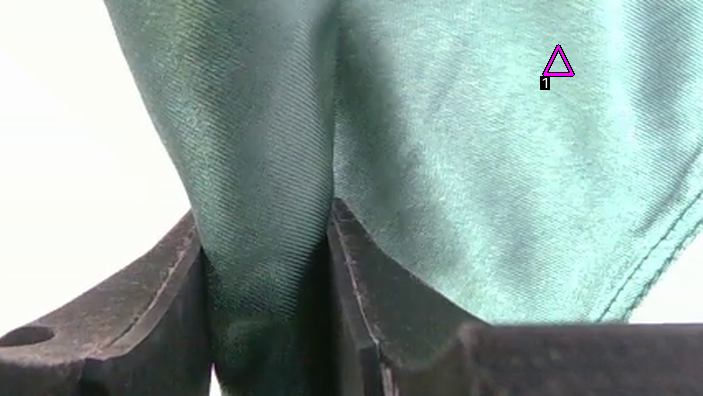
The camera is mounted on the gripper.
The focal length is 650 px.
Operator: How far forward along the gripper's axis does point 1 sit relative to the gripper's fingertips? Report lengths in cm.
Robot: 2.0 cm.
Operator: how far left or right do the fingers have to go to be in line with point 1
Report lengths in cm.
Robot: Right by 6.2 cm.
